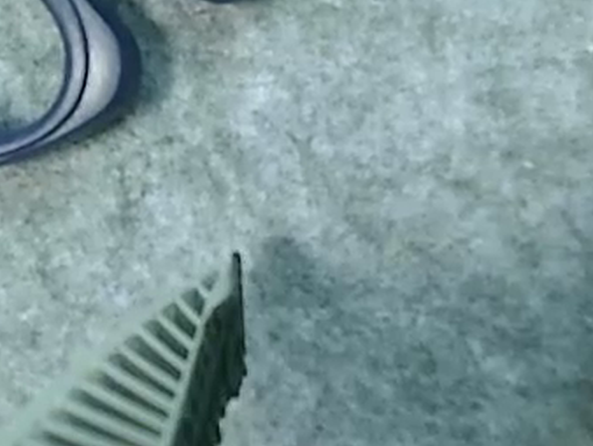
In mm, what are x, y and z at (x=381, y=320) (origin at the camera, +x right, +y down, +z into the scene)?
(13, 15, 120)

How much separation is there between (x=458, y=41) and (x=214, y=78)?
0.036 meters

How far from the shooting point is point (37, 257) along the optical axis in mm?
127

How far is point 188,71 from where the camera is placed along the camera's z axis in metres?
0.116

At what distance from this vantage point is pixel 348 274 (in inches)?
4.70

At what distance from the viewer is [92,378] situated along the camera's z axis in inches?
3.67

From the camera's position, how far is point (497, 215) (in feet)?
0.373

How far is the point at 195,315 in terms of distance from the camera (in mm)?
101

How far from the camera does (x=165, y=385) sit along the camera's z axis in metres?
0.093

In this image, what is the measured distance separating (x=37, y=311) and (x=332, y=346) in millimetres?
47

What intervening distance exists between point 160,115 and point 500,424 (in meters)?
0.069

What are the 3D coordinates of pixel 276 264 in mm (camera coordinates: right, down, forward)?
(-3, 6, 121)

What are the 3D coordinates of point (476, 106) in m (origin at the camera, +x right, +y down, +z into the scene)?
(0.025, -0.016, 0.110)

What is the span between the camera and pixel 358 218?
0.384 feet

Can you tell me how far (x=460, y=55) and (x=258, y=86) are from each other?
1.16 inches

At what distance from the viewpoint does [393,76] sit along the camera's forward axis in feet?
0.364

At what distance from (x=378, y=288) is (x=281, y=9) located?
43 mm

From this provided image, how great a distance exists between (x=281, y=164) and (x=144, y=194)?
0.022 m
